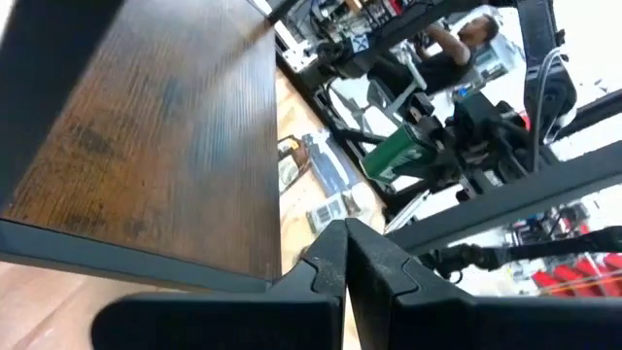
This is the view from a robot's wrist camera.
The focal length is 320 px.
Input: how far away is pixel x=147, y=274 from the camera in this shot
A: 129 mm
B: 191 mm
C: 285 mm
Output: B
Input: Length of the straight line joining pixel x=147, y=274 and pixel x=168, y=190?
A: 88 mm
B: 61 mm
Output: B
Input: Between pixel x=353, y=66 and pixel x=231, y=30, how far is it?
A: 2049 mm
B: 1099 mm
C: 316 mm
D: 590 mm
Output: C
Input: Camera distance of pixel x=473, y=168?
A: 411 mm
B: 272 mm
Output: A
Input: 560 mm: is pixel x=168, y=190 farther than that from the camera?
A: Yes
B: No
Output: B
Input: Which has the larger depth value, pixel x=256, y=80 or pixel x=256, y=262?
A: pixel x=256, y=262
B: pixel x=256, y=80
Output: B
Input: Which is the more faraway one, pixel x=353, y=66 or pixel x=231, y=30?
A: pixel x=231, y=30
B: pixel x=353, y=66
Output: B
